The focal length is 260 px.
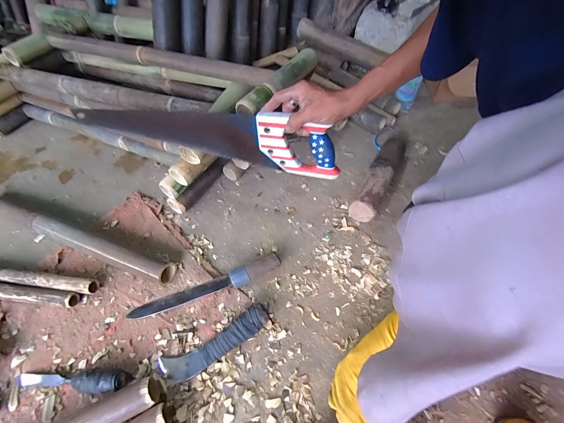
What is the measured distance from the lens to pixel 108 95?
0.665 m

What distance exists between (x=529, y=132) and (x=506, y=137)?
0.012 m

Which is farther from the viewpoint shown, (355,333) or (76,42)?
(76,42)

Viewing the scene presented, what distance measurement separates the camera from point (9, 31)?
149.1 cm

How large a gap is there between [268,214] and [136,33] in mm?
760

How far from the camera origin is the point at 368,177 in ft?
2.007

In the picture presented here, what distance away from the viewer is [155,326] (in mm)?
504

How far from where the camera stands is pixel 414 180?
0.643m

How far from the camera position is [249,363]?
47.3 centimetres

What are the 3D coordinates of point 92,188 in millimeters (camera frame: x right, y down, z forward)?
(-542, -65, 742)

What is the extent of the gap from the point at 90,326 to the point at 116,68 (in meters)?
0.740

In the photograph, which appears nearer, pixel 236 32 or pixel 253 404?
pixel 253 404

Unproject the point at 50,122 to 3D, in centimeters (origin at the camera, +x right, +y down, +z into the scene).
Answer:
(-79.3, -30.5, 88.8)

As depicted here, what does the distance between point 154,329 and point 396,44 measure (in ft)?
3.322

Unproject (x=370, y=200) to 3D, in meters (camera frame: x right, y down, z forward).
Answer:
(0.193, -0.024, 0.573)

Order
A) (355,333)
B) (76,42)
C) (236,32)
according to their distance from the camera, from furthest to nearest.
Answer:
(236,32) → (76,42) → (355,333)

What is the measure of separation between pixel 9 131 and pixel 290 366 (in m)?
1.190

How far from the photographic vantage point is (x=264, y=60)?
992mm

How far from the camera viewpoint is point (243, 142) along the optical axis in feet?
1.561

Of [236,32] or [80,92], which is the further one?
[236,32]

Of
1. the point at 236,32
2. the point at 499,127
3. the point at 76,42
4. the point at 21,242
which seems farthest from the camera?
the point at 236,32

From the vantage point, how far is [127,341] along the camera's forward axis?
0.491 meters

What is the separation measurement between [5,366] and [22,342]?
40mm
